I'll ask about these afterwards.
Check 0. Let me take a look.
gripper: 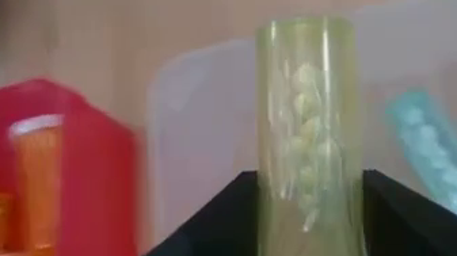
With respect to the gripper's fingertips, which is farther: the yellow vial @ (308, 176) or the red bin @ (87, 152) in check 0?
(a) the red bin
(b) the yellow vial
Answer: (a)
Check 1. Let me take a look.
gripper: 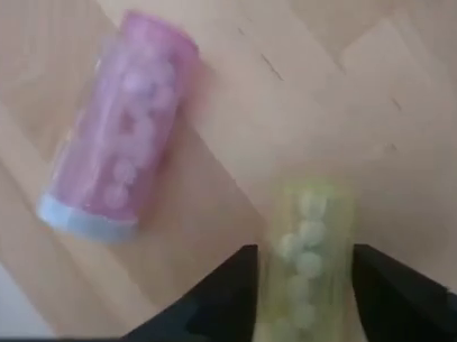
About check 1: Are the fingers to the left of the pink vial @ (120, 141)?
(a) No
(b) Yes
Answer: (a)
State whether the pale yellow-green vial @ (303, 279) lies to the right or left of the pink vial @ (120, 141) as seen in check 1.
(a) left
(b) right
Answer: (b)
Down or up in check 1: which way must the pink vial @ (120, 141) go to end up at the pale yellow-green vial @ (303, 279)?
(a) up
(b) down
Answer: (b)
